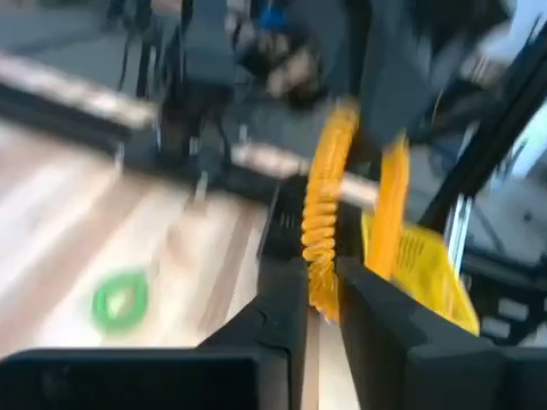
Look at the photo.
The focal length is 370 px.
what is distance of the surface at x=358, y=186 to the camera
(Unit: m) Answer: About 0.605 m.
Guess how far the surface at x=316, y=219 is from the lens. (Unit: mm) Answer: It's roughly 111 mm from the lens.
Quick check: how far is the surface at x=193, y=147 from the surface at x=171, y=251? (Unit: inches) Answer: ~6.2 in
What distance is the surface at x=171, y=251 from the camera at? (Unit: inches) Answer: Maybe 15.1 in.
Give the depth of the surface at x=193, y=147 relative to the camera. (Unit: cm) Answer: Estimated at 48.4 cm.
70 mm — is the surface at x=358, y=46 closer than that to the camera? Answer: no
